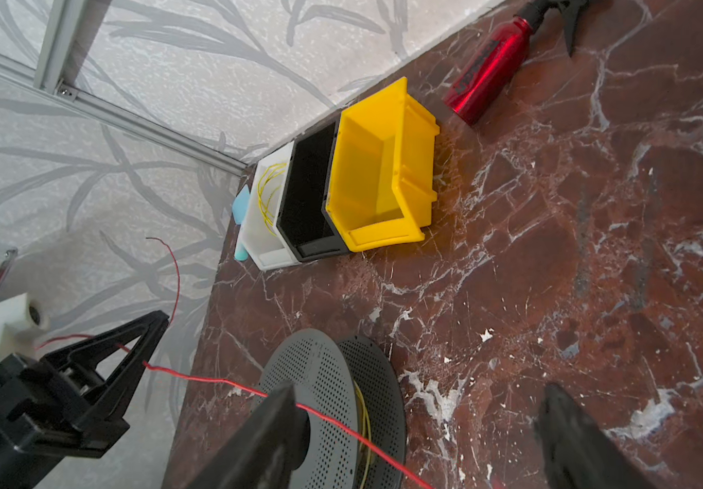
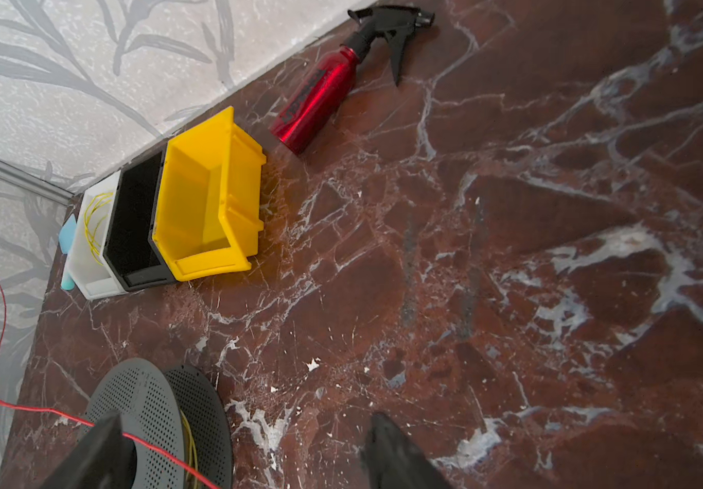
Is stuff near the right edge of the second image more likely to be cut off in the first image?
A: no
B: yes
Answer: B
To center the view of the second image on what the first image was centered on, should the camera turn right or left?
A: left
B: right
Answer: A
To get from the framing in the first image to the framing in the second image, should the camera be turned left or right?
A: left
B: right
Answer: B
